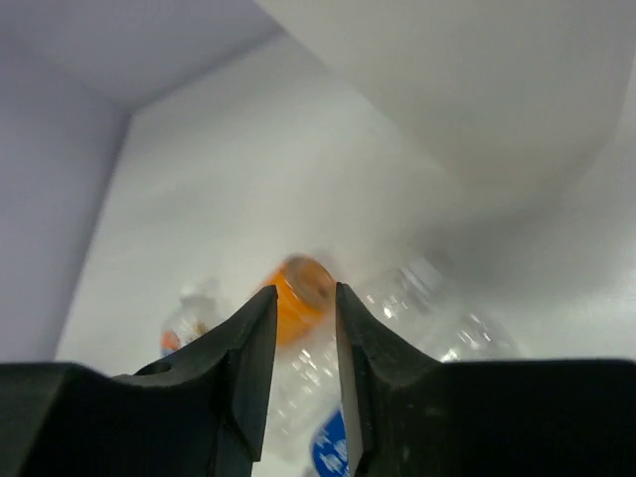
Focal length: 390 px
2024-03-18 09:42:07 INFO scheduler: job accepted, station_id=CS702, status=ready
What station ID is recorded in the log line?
CS702
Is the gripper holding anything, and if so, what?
No, it appears to be empty.
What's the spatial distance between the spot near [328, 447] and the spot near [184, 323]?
Somewhere around 223 millimeters.
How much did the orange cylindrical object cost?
Can't tell from the photo.
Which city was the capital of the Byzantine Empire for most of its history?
Constantinople was the Byzantine capital for most of the empire's history.
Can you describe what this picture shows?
A blurry view past two black gripper fingers shows an orange cylindrical object, some clear plastic items and a partly hidden blue item on a white surface.
